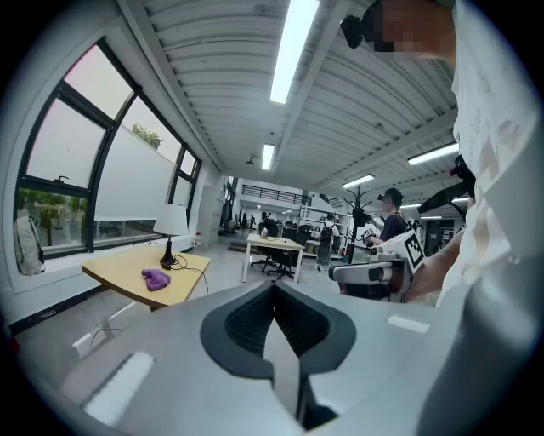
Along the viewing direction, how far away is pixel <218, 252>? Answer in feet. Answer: approximately 11.3 ft
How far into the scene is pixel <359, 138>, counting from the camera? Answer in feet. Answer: approximately 6.3 ft
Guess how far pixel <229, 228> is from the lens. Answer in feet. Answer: approximately 16.2 ft
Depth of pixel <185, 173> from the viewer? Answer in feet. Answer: approximately 9.0 ft
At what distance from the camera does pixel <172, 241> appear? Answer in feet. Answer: approximately 7.4 ft
